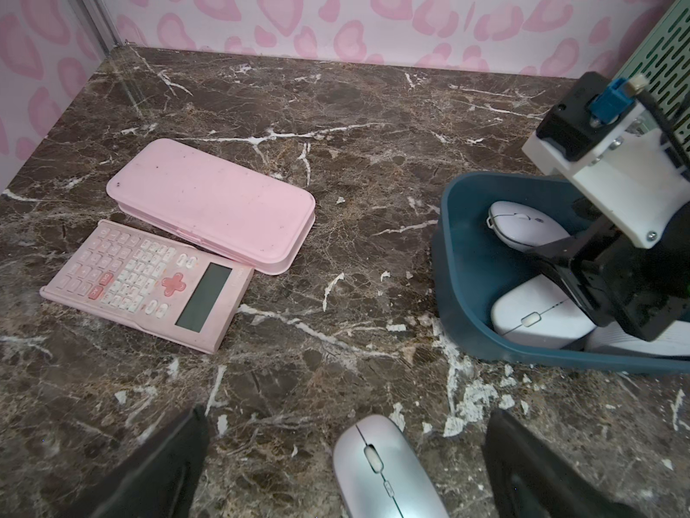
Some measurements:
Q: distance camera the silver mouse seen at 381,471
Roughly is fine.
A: 0.19 m.
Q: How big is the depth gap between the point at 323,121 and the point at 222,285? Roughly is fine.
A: 0.15 m.
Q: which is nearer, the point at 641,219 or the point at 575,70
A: The point at 641,219.
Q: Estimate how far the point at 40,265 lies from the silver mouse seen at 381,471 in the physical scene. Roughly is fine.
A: 0.35 m.
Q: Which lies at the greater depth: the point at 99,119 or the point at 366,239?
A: The point at 99,119.
